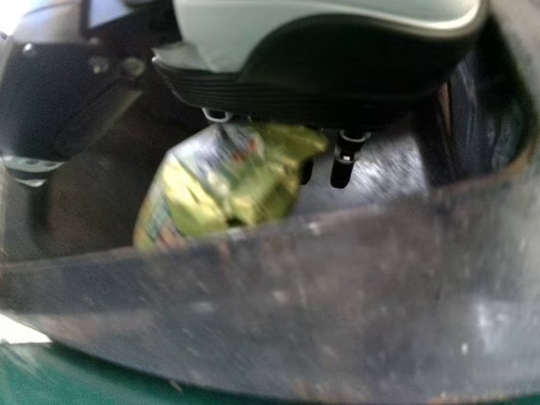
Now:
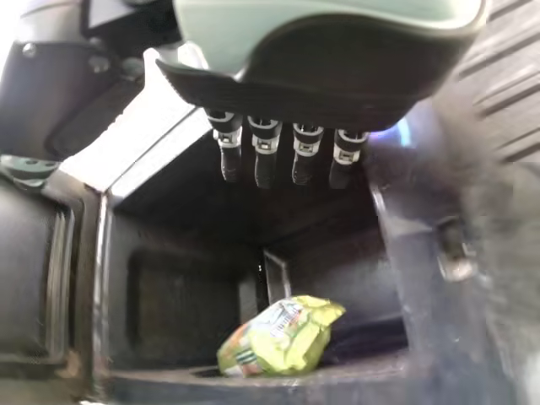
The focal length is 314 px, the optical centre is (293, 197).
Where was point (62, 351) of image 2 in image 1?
out of view
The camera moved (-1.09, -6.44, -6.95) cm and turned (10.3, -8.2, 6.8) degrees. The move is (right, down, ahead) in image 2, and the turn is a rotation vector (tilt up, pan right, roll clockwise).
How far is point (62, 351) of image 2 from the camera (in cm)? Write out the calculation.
Same point in image 1: out of view, so can't triangulate
Estimated depth ≈ 27.0 cm
